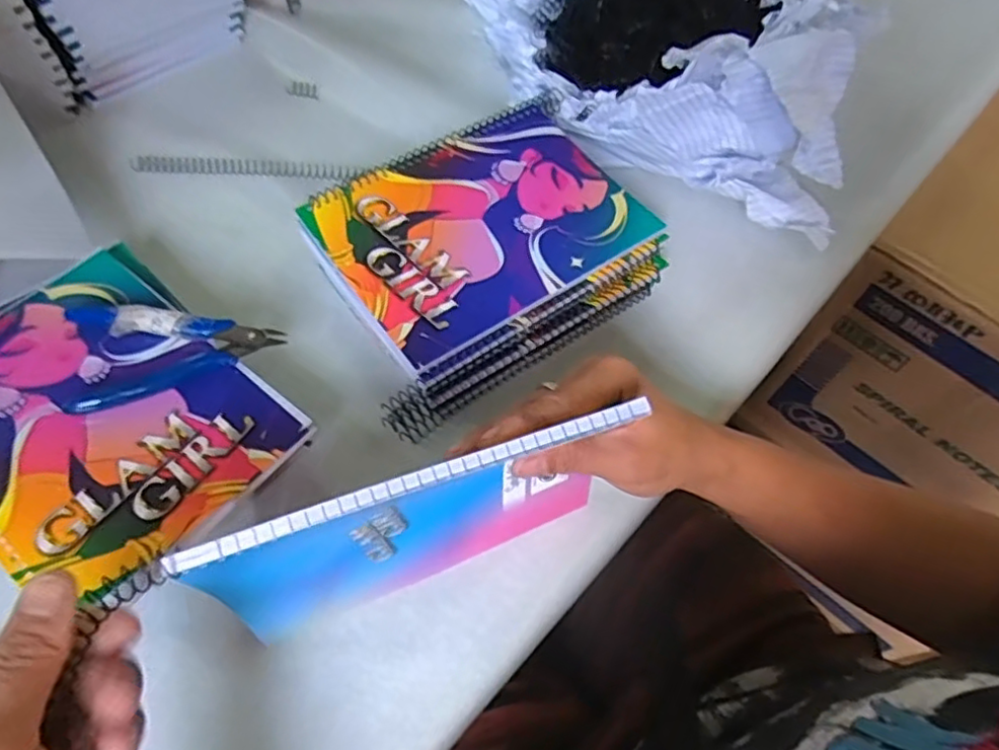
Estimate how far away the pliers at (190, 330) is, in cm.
38.8
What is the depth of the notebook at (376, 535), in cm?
31.7
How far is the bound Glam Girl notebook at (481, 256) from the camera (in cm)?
43.7
